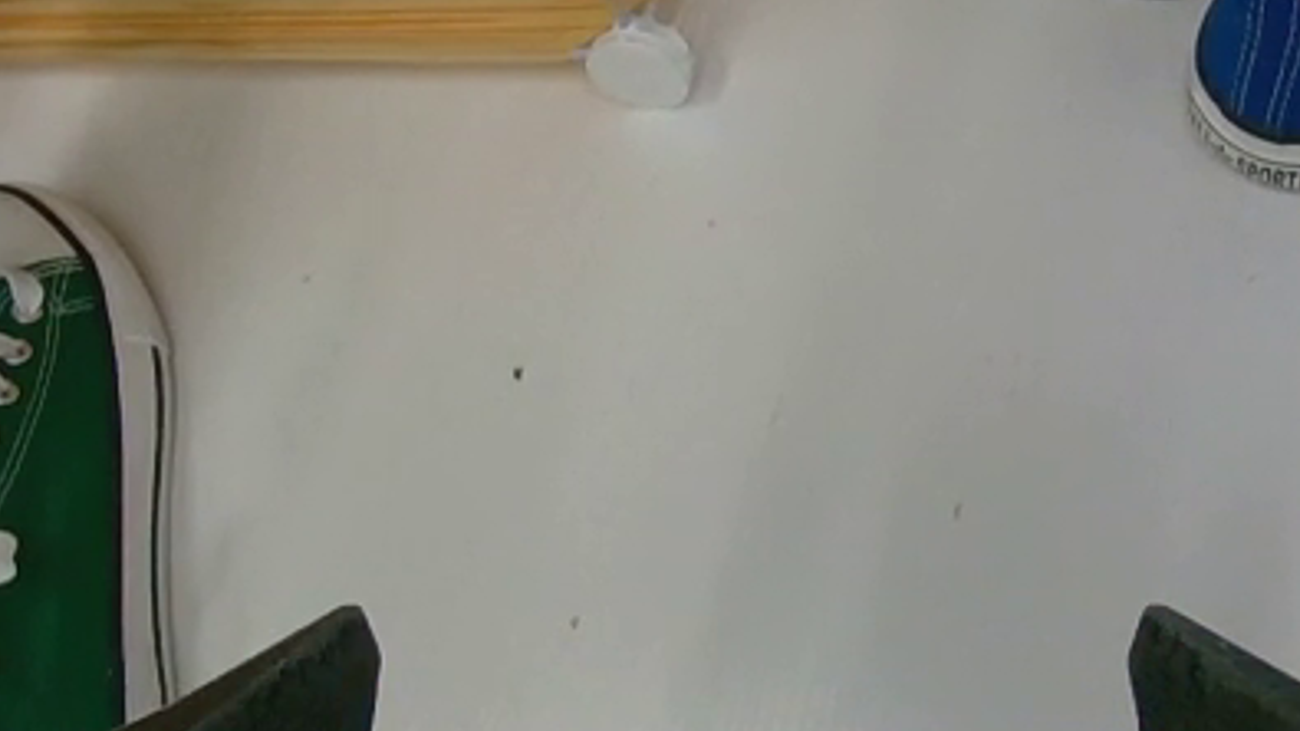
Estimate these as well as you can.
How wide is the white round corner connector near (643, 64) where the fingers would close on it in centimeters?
The white round corner connector near (643, 64) has a width of 3.7 cm.

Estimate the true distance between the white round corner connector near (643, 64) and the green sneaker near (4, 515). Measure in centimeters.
The real-world distance between the white round corner connector near (643, 64) and the green sneaker near (4, 515) is approximately 25.0 cm.

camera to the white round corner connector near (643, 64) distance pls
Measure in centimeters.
From the viewpoint of this photo, the white round corner connector near (643, 64) is 42.7 cm away.

